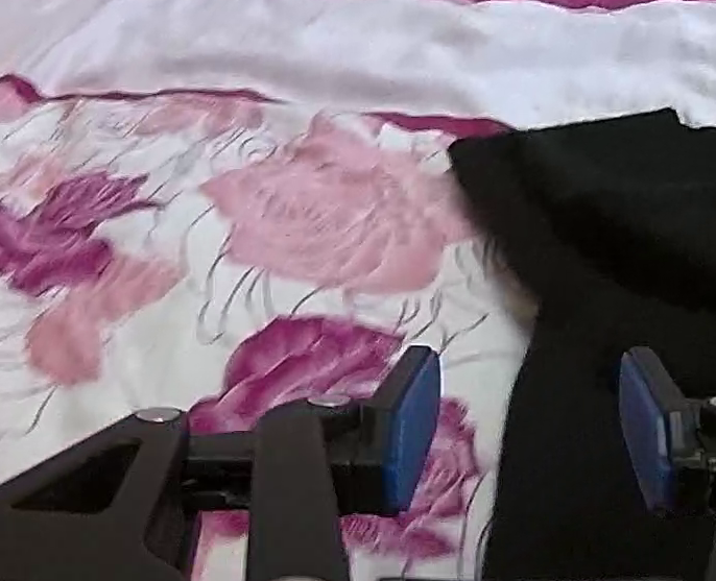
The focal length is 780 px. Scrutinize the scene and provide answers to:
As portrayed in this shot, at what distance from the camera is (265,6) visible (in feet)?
1.732

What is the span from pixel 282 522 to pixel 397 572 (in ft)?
0.413

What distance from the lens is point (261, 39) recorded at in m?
0.472

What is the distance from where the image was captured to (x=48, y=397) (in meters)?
0.250

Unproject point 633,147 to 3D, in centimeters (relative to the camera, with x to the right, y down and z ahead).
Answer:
(12.9, -6.7, 34.7)

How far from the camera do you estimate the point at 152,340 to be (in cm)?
26.4

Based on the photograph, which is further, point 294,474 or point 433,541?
point 433,541

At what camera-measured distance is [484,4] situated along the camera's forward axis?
20.05 inches

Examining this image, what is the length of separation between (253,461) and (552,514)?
0.406 feet

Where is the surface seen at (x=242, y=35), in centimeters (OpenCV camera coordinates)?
(-7.8, -15.9, 47.9)

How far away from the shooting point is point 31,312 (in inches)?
11.10

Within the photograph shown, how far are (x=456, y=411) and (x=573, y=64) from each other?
0.272 m

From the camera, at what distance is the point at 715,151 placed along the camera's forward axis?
0.342 metres

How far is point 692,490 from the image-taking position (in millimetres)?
98

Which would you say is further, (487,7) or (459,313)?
(487,7)

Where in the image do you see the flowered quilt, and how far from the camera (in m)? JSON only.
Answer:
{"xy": [116, 240], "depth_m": 0.310}

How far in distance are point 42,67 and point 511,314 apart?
36.4cm

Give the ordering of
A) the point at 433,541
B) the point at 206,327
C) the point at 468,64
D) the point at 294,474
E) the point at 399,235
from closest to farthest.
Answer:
the point at 294,474
the point at 433,541
the point at 206,327
the point at 399,235
the point at 468,64
